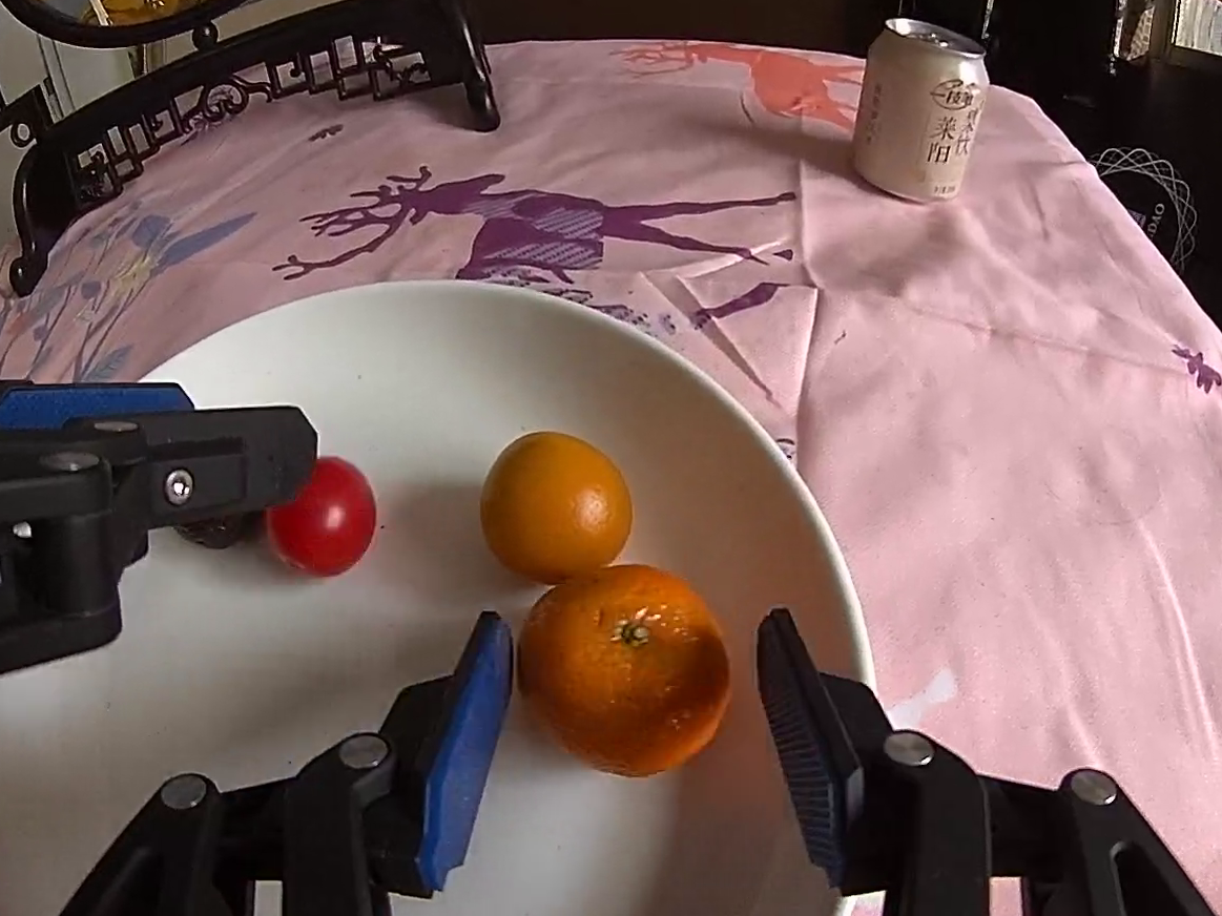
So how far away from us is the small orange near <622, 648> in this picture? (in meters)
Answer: 0.119 m
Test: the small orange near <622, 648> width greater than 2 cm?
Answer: yes
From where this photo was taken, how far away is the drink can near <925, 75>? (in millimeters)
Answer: 243 mm
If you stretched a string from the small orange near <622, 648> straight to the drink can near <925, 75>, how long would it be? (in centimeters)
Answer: 28.6 cm
